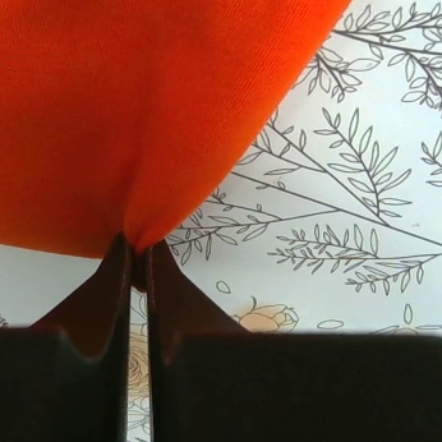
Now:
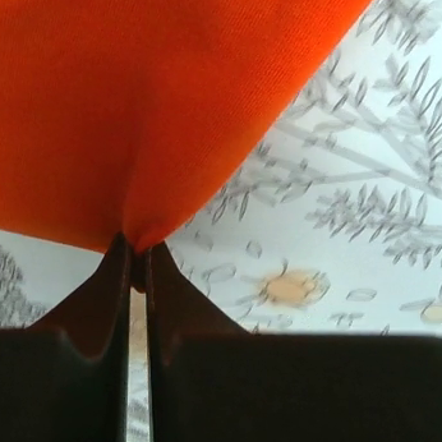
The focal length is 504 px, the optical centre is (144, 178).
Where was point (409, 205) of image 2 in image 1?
[362, 237]
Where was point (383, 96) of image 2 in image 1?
[324, 141]
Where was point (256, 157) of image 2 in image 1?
[215, 201]
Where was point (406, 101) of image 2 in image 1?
[346, 144]
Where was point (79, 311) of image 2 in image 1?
on the gripper
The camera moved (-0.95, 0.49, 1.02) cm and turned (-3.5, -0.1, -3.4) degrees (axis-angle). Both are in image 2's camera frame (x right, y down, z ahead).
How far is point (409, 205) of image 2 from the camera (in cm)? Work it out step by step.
Match in image 1: (362, 237)
Lens distortion: small
With the camera's turn undone = (362, 237) rotated by (3.5, 0.1, 3.4) degrees = (359, 219)
Shift in x = 359 - 409 = -50 px
Pixels from centre = 359 - 144 = 215 px
Depth = (focal length × move right - pixels from centre × move ahead) / shift = (504 × (-0.95) - 215 × 1.02) / (-50) = (-478.8 - 219.3) / (-50) = -698.1 / (-50) = 14.0 cm
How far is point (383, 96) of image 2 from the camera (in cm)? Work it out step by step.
Match in image 1: (324, 141)
Lens distortion: small
With the camera's turn undone = (324, 141) rotated by (3.5, 0.1, 3.4) degrees = (329, 121)
Shift in x = 329 - 383 = -54 px
Pixels from centre = 329 - 144 = 185 px
Depth = (focal length × move right - pixels from centre × move ahead) / shift = (504 × (-0.95) - 185 × 1.02) / (-54) = (-478.8 - 188.7) / (-54) = -667.5 / (-54) = 12.4 cm
